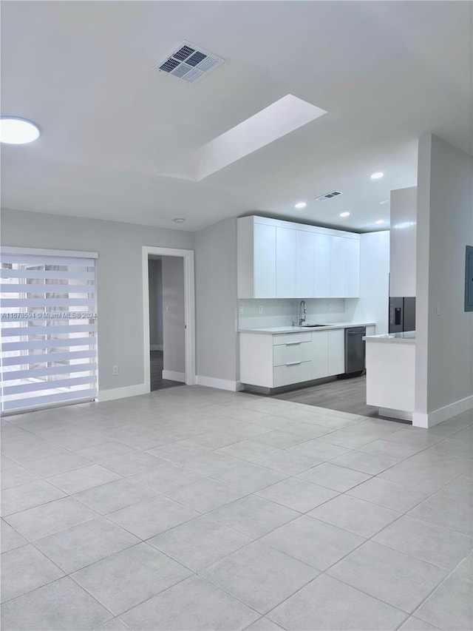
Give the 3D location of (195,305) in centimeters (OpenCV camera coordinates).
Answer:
(-63, -16, 723)

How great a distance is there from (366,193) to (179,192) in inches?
97.4

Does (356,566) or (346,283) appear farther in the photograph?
(346,283)

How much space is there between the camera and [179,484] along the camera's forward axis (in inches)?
130

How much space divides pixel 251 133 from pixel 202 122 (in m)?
0.79

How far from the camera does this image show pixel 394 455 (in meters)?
3.87

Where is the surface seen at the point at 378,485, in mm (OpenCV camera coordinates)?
(987, 1179, 3242)

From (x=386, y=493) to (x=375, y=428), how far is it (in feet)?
5.36

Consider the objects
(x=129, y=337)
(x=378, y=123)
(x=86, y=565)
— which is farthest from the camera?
(x=129, y=337)

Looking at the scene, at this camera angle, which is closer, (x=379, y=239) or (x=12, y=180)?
(x=12, y=180)

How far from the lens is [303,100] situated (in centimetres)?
381

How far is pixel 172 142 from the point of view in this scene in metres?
4.21

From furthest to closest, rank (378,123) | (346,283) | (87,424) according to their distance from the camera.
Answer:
(346,283) > (87,424) > (378,123)

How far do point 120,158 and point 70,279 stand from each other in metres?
1.98

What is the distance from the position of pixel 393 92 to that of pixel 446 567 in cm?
319

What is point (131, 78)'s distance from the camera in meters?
3.16

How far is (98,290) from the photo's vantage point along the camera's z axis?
237 inches

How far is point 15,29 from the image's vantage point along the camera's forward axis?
2.56 m

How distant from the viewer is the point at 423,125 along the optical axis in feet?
13.9

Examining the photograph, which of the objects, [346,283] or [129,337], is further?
[346,283]

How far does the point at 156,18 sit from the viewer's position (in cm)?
259

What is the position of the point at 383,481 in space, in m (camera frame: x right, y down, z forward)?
(1.04, 1.18, 3.31)

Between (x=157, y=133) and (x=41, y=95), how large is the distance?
3.46ft
